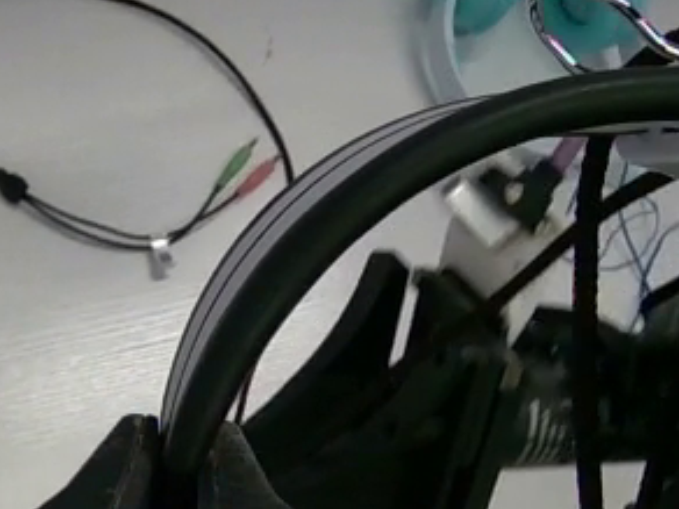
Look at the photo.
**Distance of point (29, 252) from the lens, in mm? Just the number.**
516

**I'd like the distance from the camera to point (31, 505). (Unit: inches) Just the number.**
18.1

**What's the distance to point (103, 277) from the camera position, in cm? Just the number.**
52.7

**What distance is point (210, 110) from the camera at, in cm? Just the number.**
60.1

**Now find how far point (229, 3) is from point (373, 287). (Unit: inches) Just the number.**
13.3

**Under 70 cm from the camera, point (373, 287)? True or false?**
True

